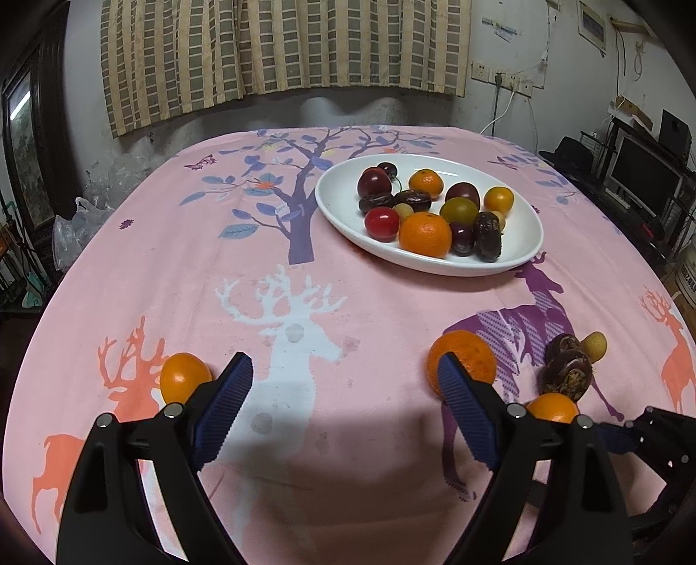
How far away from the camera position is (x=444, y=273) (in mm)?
195

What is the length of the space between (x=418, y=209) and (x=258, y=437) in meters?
0.25

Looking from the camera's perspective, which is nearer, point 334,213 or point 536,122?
point 334,213

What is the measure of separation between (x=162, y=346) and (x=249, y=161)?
357 mm

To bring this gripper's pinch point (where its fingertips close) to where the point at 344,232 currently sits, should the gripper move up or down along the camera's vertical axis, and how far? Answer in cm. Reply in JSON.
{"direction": "up", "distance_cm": 7.9}

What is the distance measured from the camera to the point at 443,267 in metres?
0.19

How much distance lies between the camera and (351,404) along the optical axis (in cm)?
14.8

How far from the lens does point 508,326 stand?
7.09 inches

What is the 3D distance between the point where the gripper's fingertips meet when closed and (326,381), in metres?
0.04

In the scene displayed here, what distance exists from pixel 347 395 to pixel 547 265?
9.72 inches

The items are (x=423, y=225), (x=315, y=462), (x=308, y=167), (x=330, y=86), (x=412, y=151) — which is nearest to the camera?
(x=315, y=462)

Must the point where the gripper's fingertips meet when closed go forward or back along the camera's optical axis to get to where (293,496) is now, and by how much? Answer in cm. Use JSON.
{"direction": "back", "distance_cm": 2.3}

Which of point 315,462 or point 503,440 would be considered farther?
point 315,462

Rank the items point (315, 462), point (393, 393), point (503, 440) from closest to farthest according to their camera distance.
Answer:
point (503, 440) < point (315, 462) < point (393, 393)

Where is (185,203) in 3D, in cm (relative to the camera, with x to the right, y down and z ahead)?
(-22.1, -11.5, 31.4)

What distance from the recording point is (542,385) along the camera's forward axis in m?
0.14

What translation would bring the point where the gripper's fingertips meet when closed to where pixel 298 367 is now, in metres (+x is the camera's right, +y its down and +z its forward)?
(-0.029, 0.017, 0.034)

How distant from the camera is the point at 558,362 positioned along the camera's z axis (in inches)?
5.00

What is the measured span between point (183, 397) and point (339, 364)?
9.9cm

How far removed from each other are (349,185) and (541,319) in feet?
0.85

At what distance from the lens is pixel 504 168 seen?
1.398 ft

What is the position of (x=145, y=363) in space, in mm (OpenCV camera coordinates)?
(-148, 57, 152)

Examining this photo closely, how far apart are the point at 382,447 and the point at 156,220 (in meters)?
0.36

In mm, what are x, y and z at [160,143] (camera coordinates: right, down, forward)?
(-793, -614, 827)

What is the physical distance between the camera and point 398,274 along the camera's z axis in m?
0.22

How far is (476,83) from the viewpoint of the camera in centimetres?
76.7

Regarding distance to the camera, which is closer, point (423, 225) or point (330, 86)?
point (423, 225)
